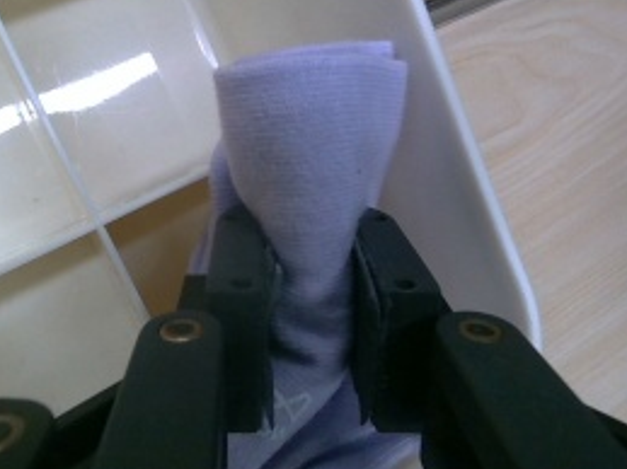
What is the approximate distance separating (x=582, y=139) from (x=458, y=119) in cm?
15.2

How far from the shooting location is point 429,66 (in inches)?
3.47

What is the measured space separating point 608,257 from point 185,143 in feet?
0.580

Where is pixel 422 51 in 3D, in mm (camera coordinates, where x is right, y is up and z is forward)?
(18, 30, 88)

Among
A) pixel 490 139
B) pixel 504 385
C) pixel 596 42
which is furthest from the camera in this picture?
pixel 596 42

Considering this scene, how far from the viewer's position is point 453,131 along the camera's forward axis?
0.090 metres

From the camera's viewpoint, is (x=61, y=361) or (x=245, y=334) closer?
(x=245, y=334)

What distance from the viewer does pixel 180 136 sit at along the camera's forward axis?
0.142 m

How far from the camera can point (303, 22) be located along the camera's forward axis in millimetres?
113

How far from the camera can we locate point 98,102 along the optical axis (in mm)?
132

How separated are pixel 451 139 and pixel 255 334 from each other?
47mm

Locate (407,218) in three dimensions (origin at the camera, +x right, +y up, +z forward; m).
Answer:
(0.016, 0.003, 0.093)

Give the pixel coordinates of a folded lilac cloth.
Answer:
(308, 155)

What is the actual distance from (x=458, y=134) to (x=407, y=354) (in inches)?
1.45

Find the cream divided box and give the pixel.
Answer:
(451, 168)

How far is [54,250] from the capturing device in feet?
0.419

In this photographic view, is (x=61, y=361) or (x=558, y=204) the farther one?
(x=558, y=204)

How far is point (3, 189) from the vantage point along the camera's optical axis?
122 mm

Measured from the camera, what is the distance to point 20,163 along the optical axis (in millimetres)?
123
